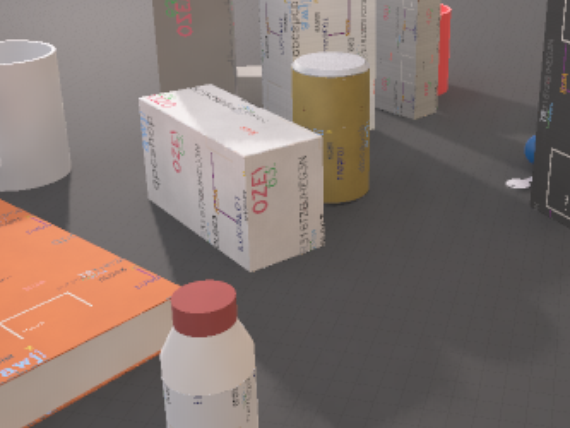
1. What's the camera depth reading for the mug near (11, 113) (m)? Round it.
0.76 m
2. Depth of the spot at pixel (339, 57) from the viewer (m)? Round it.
0.72 m
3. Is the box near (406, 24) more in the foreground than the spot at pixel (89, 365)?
no
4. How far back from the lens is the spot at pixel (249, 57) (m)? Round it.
1.18 m
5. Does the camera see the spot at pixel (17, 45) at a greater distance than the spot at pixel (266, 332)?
yes
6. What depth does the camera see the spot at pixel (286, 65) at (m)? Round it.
0.83 m
